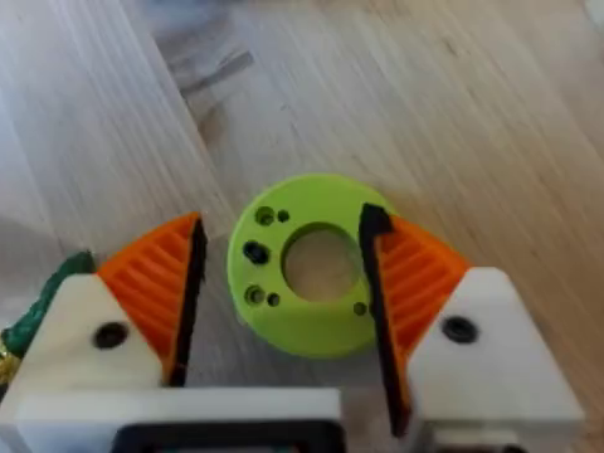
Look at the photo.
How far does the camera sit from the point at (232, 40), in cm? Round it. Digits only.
28
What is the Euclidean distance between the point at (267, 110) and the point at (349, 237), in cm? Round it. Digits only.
9
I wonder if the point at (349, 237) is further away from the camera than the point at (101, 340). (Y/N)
Y
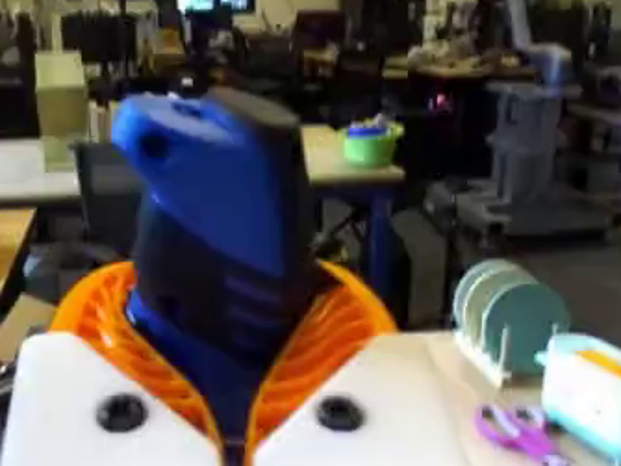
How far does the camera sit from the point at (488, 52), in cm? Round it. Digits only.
453
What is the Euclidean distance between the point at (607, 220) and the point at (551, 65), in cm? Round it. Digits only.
85
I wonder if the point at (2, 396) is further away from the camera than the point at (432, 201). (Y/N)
N
